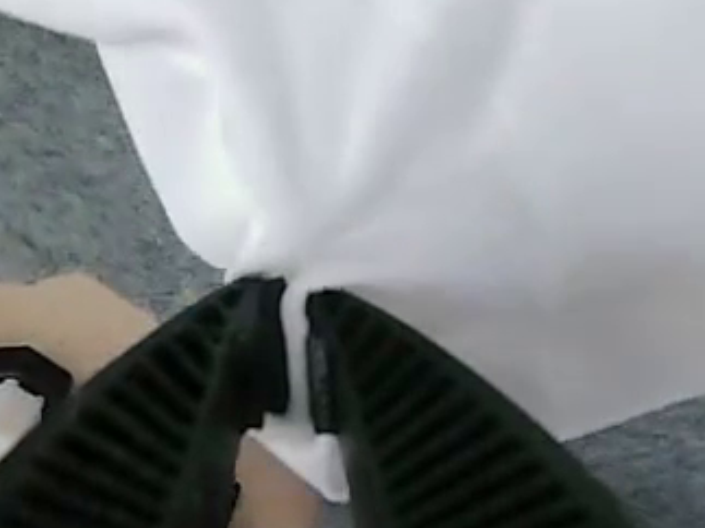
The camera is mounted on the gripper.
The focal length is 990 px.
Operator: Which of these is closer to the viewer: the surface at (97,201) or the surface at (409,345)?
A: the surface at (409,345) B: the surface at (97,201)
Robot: A
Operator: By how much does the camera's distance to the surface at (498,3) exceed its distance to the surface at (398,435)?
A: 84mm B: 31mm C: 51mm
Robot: B
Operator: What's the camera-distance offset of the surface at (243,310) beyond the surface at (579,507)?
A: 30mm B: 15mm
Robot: A
